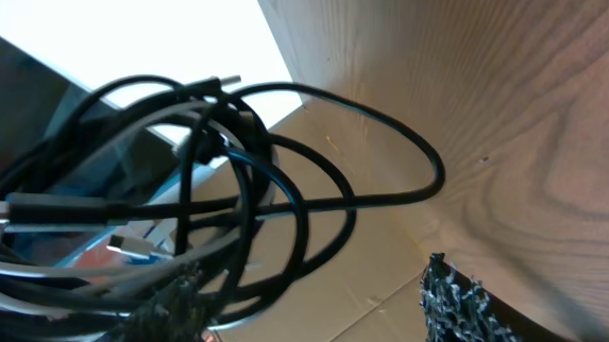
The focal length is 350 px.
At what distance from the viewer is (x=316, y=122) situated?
1.052 meters

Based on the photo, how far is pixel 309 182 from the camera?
1.034 meters

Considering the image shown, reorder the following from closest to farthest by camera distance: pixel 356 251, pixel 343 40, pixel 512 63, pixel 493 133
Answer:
pixel 512 63 → pixel 493 133 → pixel 343 40 → pixel 356 251

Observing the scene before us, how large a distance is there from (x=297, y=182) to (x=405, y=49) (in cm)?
78.1

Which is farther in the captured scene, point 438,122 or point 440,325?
point 438,122

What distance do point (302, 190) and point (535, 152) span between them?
32.65 inches

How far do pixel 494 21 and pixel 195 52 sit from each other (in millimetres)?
623

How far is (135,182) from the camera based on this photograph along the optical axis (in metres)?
1.091

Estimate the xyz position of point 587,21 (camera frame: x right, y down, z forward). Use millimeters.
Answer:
(115, -61, 140)

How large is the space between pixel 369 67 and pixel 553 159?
0.708 feet

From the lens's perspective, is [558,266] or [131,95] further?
[131,95]

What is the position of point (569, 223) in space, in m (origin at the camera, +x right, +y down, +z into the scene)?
(0.186, 0.037, 0.242)

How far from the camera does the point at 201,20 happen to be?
2.098 ft

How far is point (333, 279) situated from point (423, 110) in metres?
0.713

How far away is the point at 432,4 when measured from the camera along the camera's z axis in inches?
8.52

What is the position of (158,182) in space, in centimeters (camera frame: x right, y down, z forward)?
(-45.9, 3.5, 107.9)

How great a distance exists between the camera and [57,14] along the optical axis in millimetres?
495

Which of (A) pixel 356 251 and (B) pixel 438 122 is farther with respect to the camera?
(A) pixel 356 251

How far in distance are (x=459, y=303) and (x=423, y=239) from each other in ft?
2.439

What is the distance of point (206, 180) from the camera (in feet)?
3.581

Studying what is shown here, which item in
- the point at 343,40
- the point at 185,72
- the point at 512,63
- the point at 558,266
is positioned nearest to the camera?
the point at 512,63

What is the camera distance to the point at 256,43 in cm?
76.6

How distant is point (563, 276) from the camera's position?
0.301m
